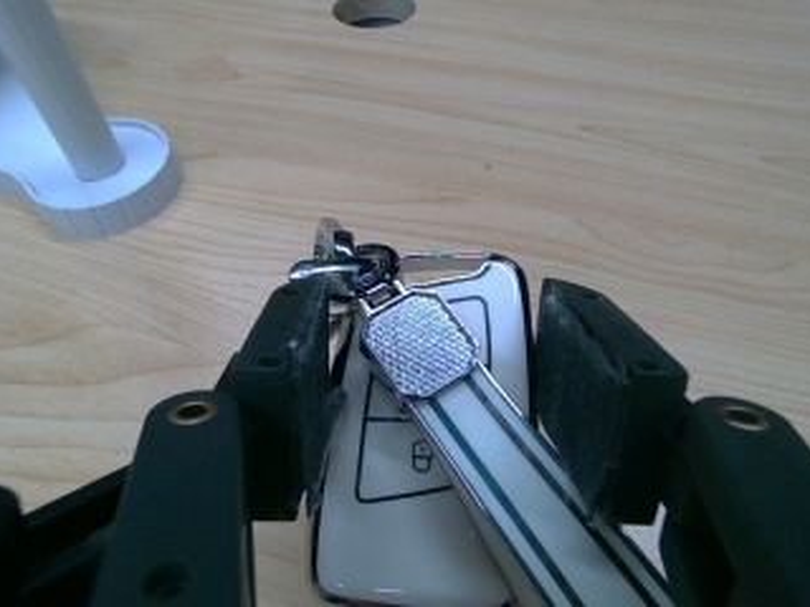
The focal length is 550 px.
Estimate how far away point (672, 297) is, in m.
0.192
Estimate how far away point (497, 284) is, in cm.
11.5
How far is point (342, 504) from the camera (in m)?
0.103
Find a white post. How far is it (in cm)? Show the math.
Position in the image: (59, 89)
Edge pixels: (31, 95), (77, 68)
Size in the image = √((77 - 31)² + (95 - 68)²) = 53 px
True size ≈ 1.8 cm
Distance = focal length · true size / size in the image = 550 · 1.8 / 53 = 18.7 cm
